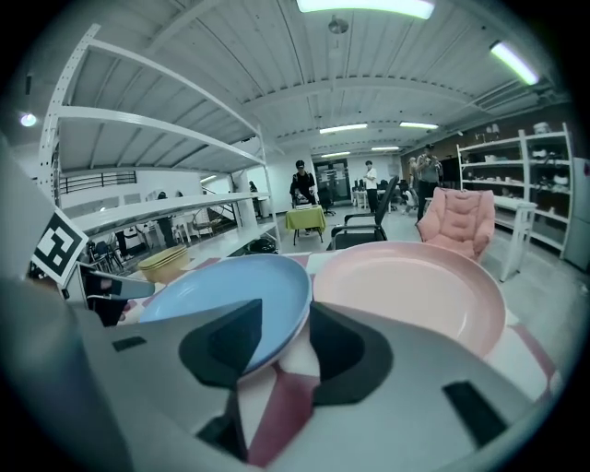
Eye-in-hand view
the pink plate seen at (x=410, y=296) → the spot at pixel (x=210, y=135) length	2.03 meters
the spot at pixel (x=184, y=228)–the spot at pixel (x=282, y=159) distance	4.13 meters
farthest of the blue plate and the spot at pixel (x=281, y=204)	the spot at pixel (x=281, y=204)
